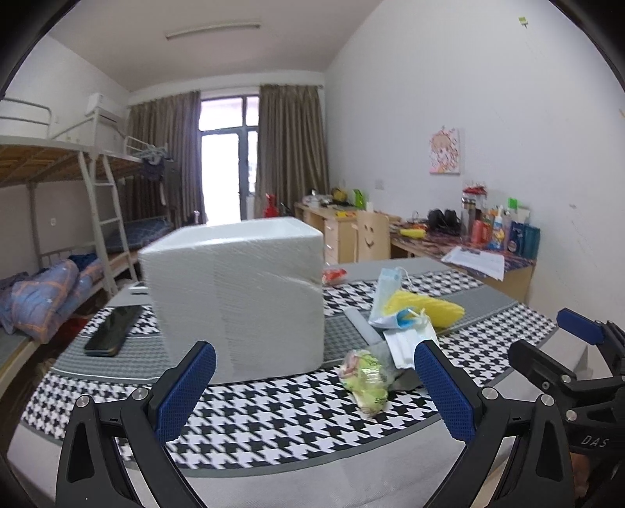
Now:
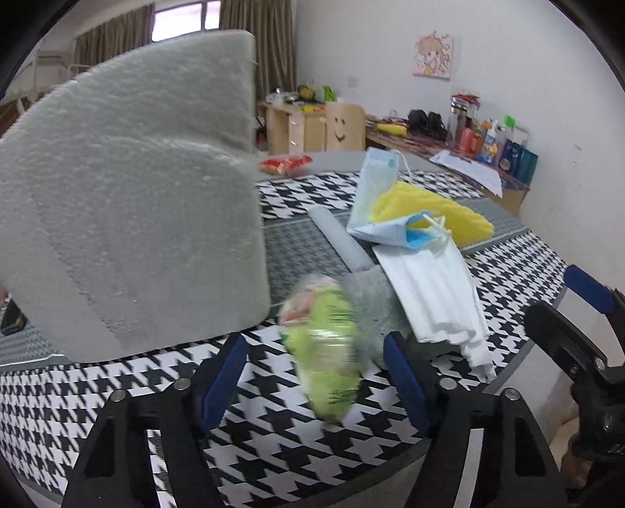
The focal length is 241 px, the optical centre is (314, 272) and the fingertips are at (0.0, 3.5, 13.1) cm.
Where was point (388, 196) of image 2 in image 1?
[391, 300]
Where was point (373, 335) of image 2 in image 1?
[385, 373]
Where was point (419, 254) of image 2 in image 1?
[407, 332]
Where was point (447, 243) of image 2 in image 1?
[426, 324]
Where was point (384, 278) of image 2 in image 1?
[387, 347]
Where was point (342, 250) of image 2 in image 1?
[364, 334]
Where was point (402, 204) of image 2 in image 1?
[399, 303]
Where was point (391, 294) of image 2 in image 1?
[389, 354]
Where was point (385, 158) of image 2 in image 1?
[392, 274]
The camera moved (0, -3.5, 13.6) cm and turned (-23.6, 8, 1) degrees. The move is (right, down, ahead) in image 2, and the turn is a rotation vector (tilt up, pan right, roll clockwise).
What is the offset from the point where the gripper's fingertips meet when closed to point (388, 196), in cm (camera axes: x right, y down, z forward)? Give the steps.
Match in image 1: (391, 300)
Lens distortion: small
Without the rotation = (391, 300) rotated by (23.6, -8, -1) degrees = (357, 198)
Shift in x = 357 − 388 = -31 px
Pixels from centre = 357 − 314 = 43 px
Depth = (focal length × move right − pixels from centre × move ahead) / shift = (241 × 0 − 43 × 13.6) / (-31) = (0 − 584.8) / (-31) = -584.8 / (-31) = 18.9 cm
Right of the camera ≈ 6.2 cm
Down from the camera ≈ -6.3 cm
Offset = (right, down, depth) − fingertips = (6.2, -6.3, 18.9) − (0.0, 3.5, 13.1) = (6.2, -9.8, 5.8) cm
Would the fingertips close on that exact spot? no
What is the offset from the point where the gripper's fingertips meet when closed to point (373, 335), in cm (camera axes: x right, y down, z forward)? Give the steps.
Match in image 1: (385, 373)
Lens distortion: too large to triangulate
Depth ≈ 14.0 cm
Right of the camera ≈ 3.6 cm
Down from the camera ≈ 3.8 cm
Offset = (right, down, depth) − fingertips = (3.6, 3.8, 14.0) − (0.0, 3.5, 13.1) = (3.6, 0.3, 0.9) cm
Would the fingertips close on that exact spot? maybe
